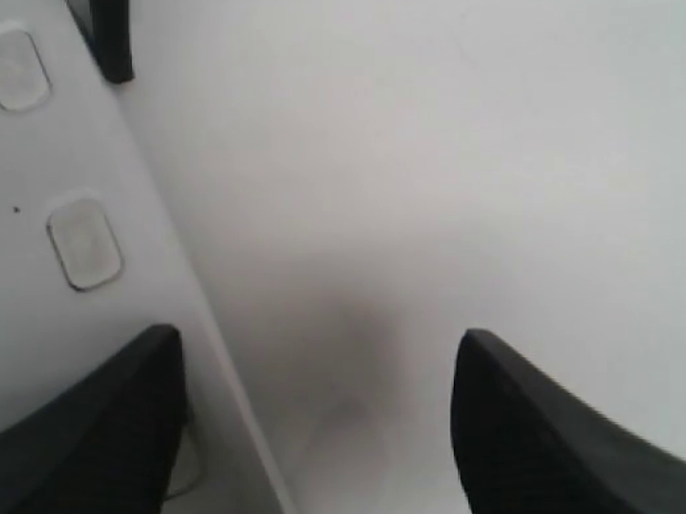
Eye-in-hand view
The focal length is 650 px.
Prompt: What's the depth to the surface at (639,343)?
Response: 15.7 cm

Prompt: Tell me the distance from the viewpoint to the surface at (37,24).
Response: 12.7 cm

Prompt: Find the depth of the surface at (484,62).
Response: 16.3 cm

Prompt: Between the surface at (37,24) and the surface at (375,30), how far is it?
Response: 7.8 cm

